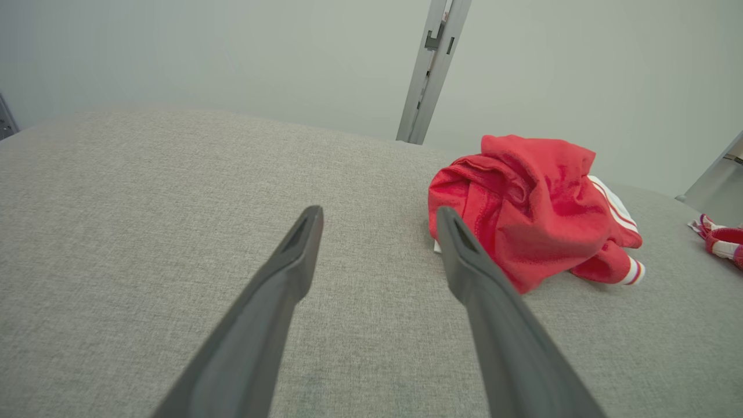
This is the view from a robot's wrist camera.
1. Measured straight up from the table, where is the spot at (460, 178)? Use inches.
Around 2.2 inches
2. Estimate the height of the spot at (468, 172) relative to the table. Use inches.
Around 2.5 inches
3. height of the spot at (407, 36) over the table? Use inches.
Around 3.4 inches
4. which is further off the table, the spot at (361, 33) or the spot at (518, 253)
The spot at (361, 33)
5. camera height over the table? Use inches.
Around 6.9 inches
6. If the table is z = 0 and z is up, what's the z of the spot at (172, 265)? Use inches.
Around 0.0 inches
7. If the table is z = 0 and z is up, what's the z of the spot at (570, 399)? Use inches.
Around 4.8 inches
